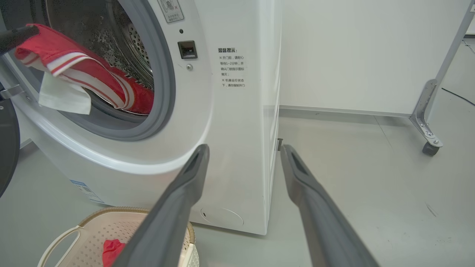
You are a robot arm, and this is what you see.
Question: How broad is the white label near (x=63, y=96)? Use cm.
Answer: 4.2 cm

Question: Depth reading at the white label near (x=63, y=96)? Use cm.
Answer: 25.4 cm

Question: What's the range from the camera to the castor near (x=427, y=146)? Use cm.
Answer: 64.2 cm

